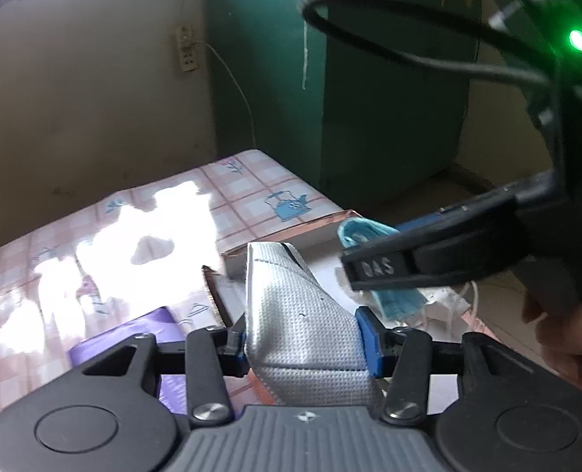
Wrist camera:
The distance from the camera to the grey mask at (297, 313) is 0.12 m.
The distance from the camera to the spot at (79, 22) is 0.64 m.
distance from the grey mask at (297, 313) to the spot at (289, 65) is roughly 0.71 m
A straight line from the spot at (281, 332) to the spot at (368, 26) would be 0.71 m long.
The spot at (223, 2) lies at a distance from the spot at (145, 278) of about 0.85 m.
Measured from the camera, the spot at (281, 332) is 0.12 m away.
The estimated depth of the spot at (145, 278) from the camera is 0.35 m.
